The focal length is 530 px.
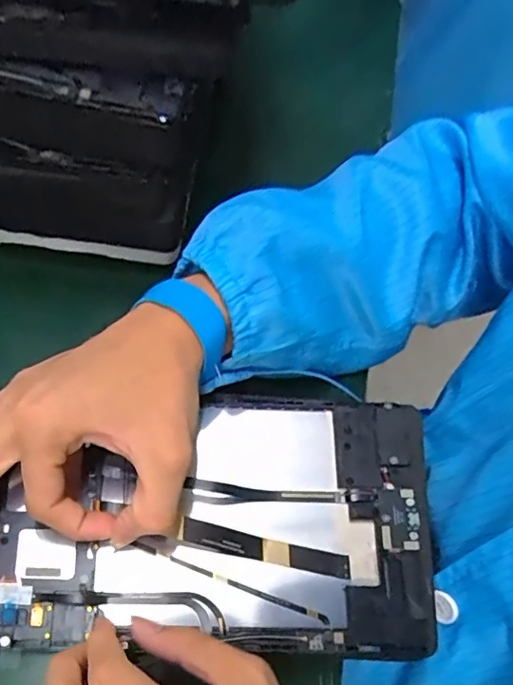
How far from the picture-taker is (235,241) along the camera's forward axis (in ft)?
1.060

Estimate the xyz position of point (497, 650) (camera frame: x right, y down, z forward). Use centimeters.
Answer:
(12.7, 16.3, 25.9)

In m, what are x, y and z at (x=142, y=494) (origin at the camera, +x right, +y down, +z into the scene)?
(-0.056, 0.078, 0.250)

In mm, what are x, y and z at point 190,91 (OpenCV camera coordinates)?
(-41, -118, 347)

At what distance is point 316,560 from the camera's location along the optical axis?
11.14 inches

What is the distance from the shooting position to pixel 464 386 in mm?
356

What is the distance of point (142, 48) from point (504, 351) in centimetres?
25.1

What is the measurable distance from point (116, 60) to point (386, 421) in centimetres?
24.3

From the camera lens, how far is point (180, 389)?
271mm

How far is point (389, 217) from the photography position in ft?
1.210

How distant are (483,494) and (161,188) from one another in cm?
25.5

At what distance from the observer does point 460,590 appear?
0.919 feet

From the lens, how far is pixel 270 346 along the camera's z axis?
321mm

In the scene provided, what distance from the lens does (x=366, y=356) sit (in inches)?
14.93

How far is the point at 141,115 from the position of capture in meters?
0.336
